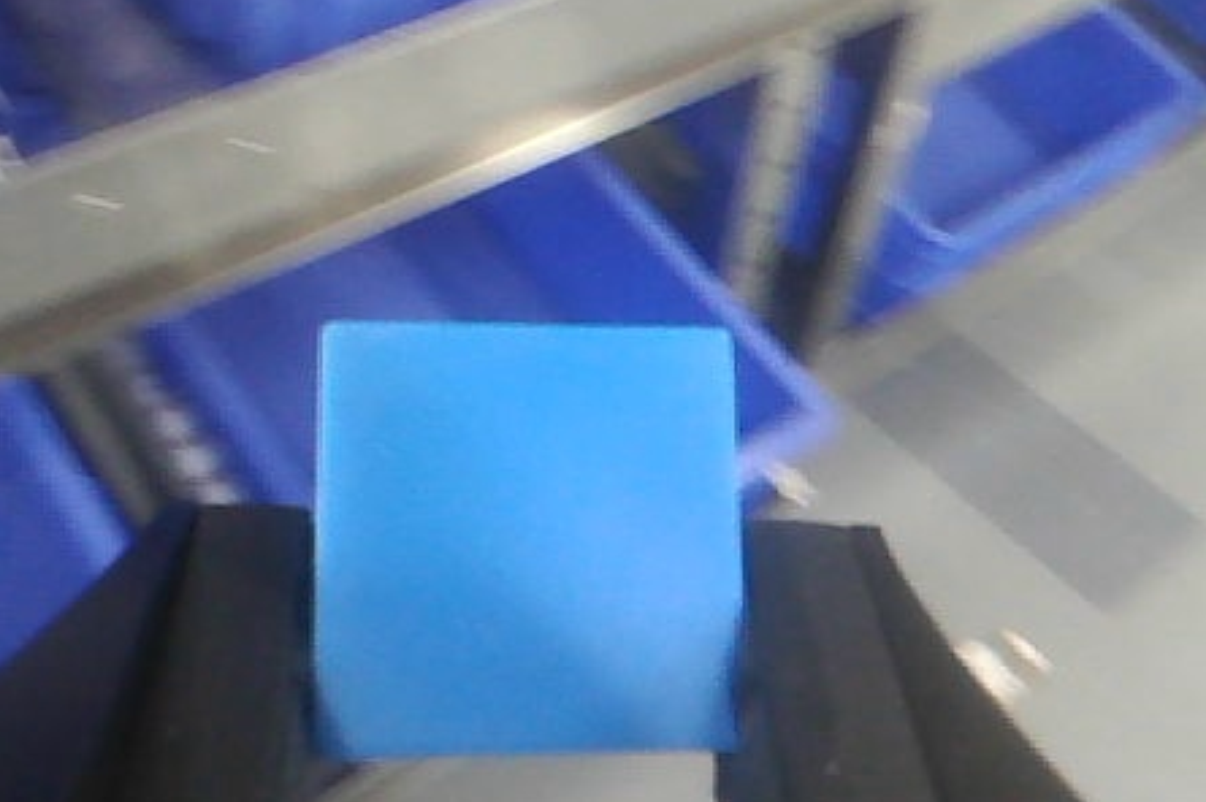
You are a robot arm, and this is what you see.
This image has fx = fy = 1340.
How far should the jaws open to grab the sky-blue block seen at (529,537)?
Answer: 37 mm
